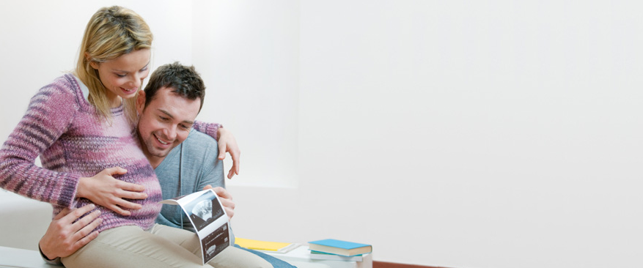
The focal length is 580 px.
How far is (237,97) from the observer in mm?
3980

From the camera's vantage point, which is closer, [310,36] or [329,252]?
[329,252]

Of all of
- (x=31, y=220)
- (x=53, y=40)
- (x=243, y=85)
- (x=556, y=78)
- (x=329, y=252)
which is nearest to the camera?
(x=31, y=220)

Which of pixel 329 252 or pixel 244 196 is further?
pixel 244 196

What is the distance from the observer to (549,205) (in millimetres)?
3317

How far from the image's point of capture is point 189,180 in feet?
6.28

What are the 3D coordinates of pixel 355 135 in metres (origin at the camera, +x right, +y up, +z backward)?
(0.21, -0.01, -3.64)

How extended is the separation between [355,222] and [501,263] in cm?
91

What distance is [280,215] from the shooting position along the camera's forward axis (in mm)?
3793

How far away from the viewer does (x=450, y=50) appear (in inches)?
136

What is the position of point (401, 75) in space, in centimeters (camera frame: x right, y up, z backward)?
(49, 36, -355)

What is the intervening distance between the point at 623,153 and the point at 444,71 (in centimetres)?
109

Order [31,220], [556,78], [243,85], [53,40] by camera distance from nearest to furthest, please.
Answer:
[31,220] < [53,40] < [556,78] < [243,85]

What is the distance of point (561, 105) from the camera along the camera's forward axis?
10.8 ft

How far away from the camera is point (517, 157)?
336 cm

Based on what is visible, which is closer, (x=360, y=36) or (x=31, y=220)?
(x=31, y=220)

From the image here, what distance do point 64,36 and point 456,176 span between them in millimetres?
2259

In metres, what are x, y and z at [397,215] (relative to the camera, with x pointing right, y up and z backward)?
(0.47, -0.51, -3.56)

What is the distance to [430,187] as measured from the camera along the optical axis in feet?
11.5

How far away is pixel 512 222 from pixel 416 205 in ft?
1.85

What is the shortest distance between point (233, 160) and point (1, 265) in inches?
29.0

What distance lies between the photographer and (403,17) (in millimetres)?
3541

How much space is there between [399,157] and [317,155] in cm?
53
